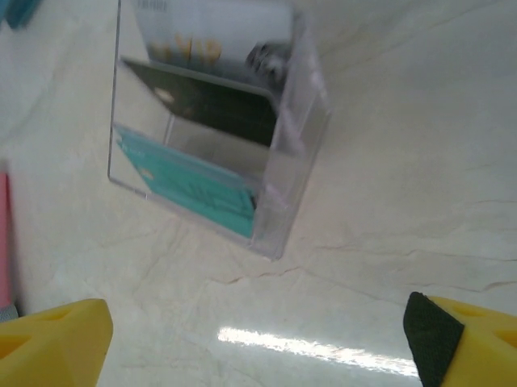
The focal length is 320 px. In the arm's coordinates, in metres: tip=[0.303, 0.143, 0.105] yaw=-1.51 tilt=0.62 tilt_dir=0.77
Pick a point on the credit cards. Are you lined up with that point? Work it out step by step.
Credit cards: at (194, 187)
Going straight down, the gripper lands at: (330, 256)
Error right in the picture ~ -0.063 m
Error up in the picture ~ 0.039 m
Picture right, in the arm's axes = (cos(yaw), sin(yaw)) = (cos(-1.51), sin(-1.51)) = (0.061, -0.998)
Picture up, in the arm's axes = (-sin(yaw), cos(yaw)) = (0.998, 0.061)
Move = error right * picture right + error up * picture up = -0.063 * (0.061, -0.998) + 0.039 * (0.998, 0.061) = (0.035, 0.065) m
Target = tip + move = (0.303, 0.143) + (0.035, 0.065) = (0.338, 0.208) m
Distance to move = sqrt(0.035**2 + 0.065**2) = 0.074 m
Lined up (within 0.02 m)? 0.074 >= 0.02, so no
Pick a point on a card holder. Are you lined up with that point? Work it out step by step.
Card holder: at (297, 149)
Going straight down, the gripper lands at: (330, 256)
Error right in the picture ~ -0.011 m
Error up in the picture ~ 0.059 m
Picture right, in the arm's axes = (cos(yaw), sin(yaw)) = (cos(-1.51), sin(-1.51)) = (0.061, -0.998)
Picture up, in the arm's axes = (-sin(yaw), cos(yaw)) = (0.998, 0.061)
Move = error right * picture right + error up * picture up = -0.011 * (0.061, -0.998) + 0.059 * (0.998, 0.061) = (0.058, 0.015) m
Target = tip + move = (0.303, 0.143) + (0.058, 0.015) = (0.361, 0.158) m
Distance to move = sqrt(0.058**2 + 0.015**2) = 0.060 m
Lined up (within 0.02 m)? 0.060 >= 0.02, so no
